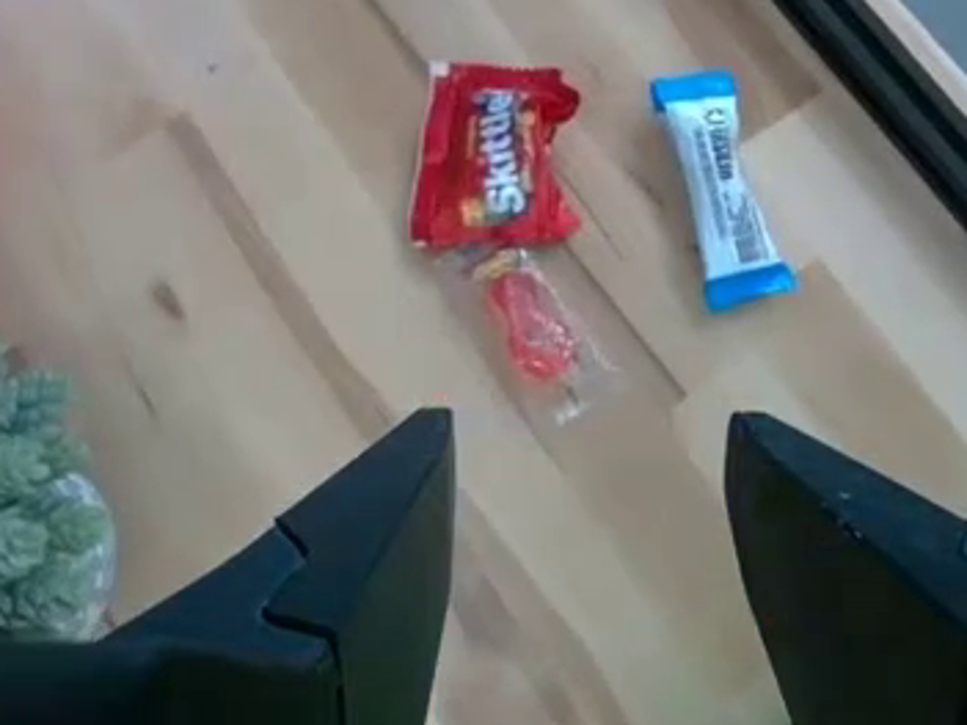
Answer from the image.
If something is placed just left of the blue bar in the picture, is it on the side of the blue bar that faces the red packet near (489, 155)?
yes
Right or left: which direction should I push the blue bar to close its gap with the photo's centre line?
left
